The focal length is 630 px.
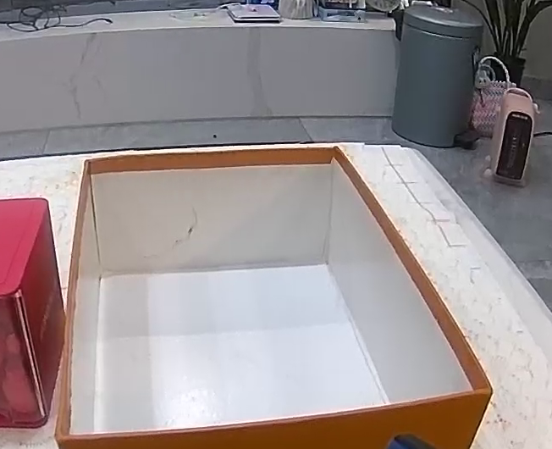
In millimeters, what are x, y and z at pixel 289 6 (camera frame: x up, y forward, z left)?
(682, 1912, -57)

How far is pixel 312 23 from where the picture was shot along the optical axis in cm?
186.0

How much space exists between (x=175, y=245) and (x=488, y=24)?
76.25 inches

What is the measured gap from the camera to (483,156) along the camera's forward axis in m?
1.819

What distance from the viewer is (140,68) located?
180.5 centimetres

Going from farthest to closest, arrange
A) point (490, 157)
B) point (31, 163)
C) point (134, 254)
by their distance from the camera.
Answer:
point (490, 157) > point (31, 163) > point (134, 254)

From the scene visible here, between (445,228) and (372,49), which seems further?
(372,49)

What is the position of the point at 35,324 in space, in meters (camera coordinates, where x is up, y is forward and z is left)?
(-0.061, 0.374, 0.150)

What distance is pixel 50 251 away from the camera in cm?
42.0

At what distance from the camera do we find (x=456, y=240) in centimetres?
64.0

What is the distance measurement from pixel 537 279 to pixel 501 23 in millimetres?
1154

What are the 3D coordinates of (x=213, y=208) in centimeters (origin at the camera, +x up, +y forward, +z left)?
(1.3, 53.1, 5.2)

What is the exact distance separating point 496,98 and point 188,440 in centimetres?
184.1

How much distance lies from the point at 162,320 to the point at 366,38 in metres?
1.572

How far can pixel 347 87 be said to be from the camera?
1.955 m

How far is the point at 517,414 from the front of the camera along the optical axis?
43.4cm

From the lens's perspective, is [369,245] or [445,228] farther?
[445,228]

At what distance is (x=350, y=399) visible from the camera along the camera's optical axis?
1.454 feet

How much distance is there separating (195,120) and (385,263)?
1.556 m

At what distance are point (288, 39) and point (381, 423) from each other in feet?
5.516

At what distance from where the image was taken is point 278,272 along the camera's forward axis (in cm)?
56.6

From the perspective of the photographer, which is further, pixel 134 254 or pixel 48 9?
pixel 48 9

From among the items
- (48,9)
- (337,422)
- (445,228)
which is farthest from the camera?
(48,9)
